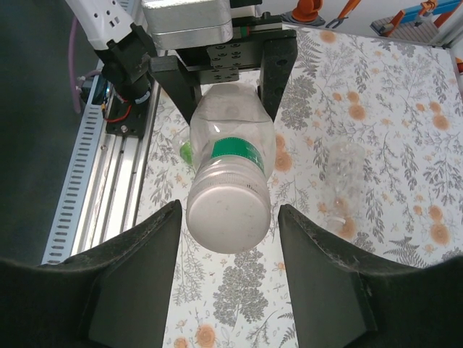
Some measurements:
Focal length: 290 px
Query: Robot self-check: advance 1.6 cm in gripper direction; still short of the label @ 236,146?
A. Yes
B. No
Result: A. Yes
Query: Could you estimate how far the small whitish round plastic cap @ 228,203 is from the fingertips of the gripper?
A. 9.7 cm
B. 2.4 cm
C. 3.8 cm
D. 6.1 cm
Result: B. 2.4 cm
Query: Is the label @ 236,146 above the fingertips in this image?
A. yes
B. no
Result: A. yes
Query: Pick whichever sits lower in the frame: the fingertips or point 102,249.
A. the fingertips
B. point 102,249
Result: B. point 102,249
